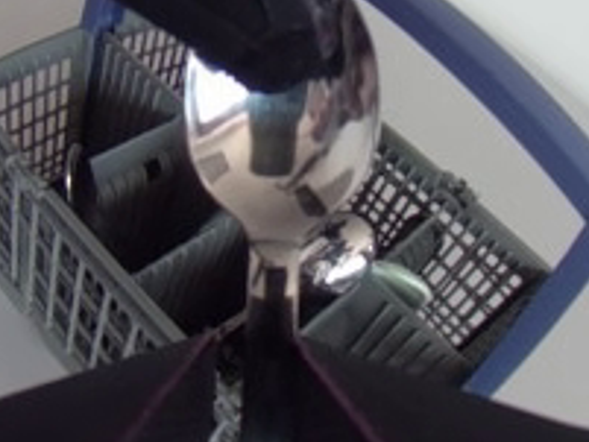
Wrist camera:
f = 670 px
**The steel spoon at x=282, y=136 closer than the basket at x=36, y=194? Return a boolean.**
True

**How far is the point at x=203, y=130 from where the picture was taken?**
0.101 m.

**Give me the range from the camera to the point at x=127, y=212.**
0.272 m.

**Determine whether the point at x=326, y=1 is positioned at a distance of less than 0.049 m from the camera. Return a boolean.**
False

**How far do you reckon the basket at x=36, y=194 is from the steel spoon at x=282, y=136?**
0.145 m.

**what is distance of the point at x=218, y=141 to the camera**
0.101 m.

